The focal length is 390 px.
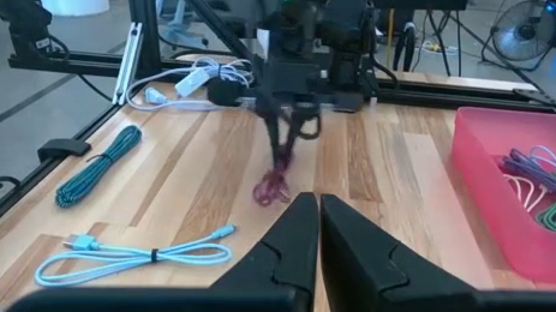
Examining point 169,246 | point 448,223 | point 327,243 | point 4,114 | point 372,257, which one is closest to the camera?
point 372,257

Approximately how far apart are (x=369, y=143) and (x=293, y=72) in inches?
8.45

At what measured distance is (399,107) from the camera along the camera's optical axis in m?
0.685

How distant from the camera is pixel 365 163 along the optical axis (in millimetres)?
529

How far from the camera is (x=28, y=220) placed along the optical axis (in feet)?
1.333

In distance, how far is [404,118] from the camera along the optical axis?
654 mm

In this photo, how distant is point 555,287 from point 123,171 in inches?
18.85

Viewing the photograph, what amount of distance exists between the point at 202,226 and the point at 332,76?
15.98 inches

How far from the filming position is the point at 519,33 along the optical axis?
3.498 m

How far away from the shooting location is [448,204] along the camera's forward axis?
1.518ft

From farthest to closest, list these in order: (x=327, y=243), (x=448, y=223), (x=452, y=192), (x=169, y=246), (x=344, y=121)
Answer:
1. (x=344, y=121)
2. (x=452, y=192)
3. (x=448, y=223)
4. (x=169, y=246)
5. (x=327, y=243)

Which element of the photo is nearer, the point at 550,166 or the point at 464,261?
the point at 464,261

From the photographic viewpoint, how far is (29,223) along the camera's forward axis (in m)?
0.403

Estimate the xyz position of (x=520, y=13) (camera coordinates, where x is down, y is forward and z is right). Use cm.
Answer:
(-129.5, 347.0, 220.7)

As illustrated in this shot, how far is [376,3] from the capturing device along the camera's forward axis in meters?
0.989

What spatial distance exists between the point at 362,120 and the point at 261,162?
20.9cm

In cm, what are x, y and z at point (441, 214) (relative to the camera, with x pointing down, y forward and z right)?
(6.6, 44.7, 18.7)

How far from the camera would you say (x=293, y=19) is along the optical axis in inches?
16.07

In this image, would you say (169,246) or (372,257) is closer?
(372,257)

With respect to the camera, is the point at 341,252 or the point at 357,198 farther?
the point at 357,198

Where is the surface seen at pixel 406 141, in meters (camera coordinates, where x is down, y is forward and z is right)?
(-0.023, 0.586, 0.193)

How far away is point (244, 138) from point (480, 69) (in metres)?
3.413

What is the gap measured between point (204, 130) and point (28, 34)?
41.1 centimetres
